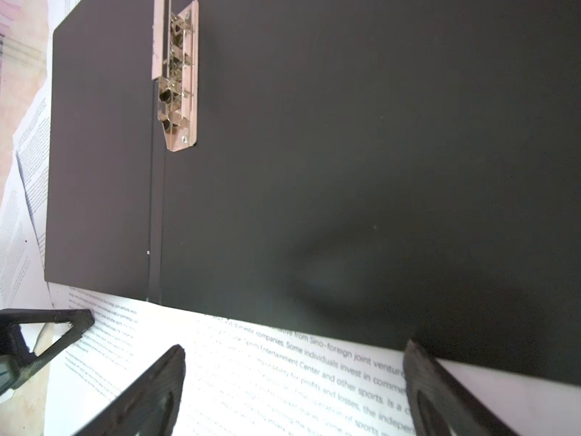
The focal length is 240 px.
How far back from the lens is the surface at (375, 282) (centimeters)? Digits only.
=> 10.1
Tell me how far into the scene the surface at (550, 230) sits, measured from the camera. (in centimeters) Digits only.
=> 7.5
Let me know the depth of the surface at (507, 23). (in centimeters) Digits only.
=> 8.2
Which one is farther, camera-wise: the surface at (417, 300) or the surface at (99, 390)?
=> surface at (99, 390)
What's the distance to the surface at (191, 88) from the camera position (centimeters)? Digits only.
=> 16.6
Is the surface at (320, 251) nearer than 20 centimetres to the camera or not? Reply YES or NO.
=> YES.
